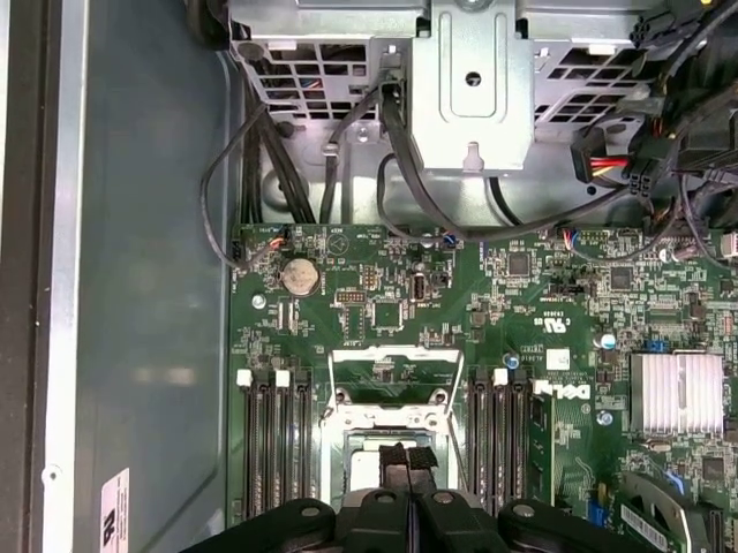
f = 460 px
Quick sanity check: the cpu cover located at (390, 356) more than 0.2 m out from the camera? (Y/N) Y
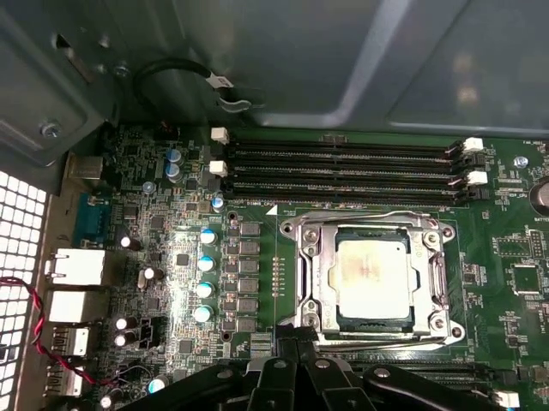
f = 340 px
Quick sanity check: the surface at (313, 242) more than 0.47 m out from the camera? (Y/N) N
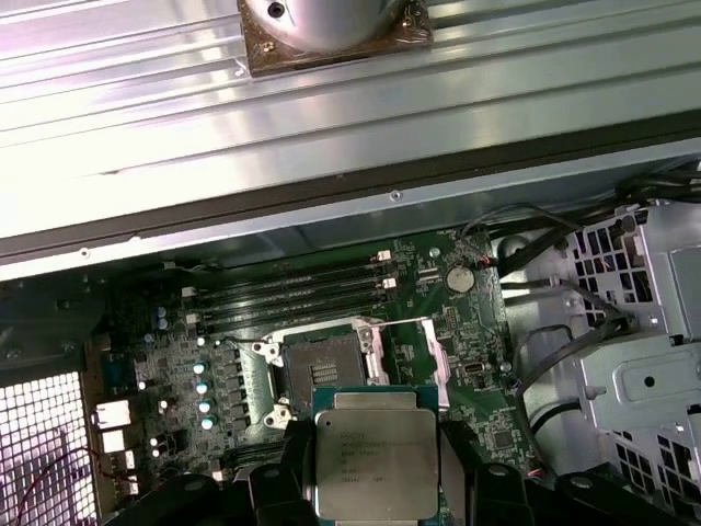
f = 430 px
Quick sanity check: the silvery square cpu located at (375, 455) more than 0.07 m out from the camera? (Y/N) Y
